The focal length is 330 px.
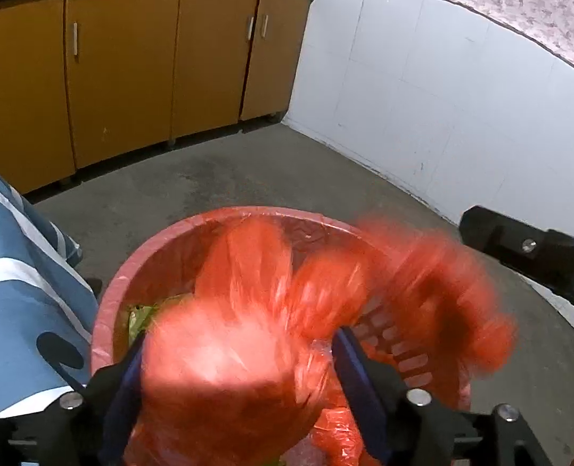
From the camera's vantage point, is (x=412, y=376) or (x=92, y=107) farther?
(x=92, y=107)

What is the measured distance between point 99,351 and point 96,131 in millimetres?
1044

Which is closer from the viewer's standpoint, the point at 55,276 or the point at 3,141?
the point at 55,276

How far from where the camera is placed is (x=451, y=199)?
4.411ft

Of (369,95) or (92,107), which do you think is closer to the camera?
(92,107)

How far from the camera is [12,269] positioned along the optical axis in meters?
0.183

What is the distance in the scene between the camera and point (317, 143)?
167.5 centimetres

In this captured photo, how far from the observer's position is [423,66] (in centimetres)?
118.0

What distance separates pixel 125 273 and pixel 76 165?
1009mm

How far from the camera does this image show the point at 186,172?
1.201 metres

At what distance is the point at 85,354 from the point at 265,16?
4.724 feet

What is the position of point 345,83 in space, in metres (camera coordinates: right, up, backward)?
(0.296, 0.713, -1.444)

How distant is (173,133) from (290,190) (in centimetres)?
52.9

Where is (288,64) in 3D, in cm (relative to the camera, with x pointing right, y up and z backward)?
(2.7, 84.7, -149.3)

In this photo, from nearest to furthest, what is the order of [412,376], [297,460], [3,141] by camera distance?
[297,460] < [412,376] < [3,141]

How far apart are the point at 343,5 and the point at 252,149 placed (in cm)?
84.3

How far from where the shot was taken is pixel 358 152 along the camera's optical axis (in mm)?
1567

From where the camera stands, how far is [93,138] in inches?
37.51

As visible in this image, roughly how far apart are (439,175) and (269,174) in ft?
2.486

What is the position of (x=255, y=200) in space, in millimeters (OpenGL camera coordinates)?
(-112, 117, -1161)

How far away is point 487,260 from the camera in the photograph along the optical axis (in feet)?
4.035

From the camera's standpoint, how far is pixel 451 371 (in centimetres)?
22.4

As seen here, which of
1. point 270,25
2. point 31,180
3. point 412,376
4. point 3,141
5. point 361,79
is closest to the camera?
point 412,376
